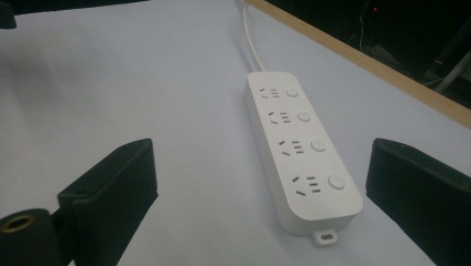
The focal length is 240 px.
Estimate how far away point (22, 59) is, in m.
0.326
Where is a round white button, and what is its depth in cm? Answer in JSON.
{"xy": [303, 114], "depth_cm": 26.7}
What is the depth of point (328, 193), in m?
0.202
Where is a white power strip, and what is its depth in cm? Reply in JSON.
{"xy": [316, 196], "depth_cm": 19.9}
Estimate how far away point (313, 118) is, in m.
0.267
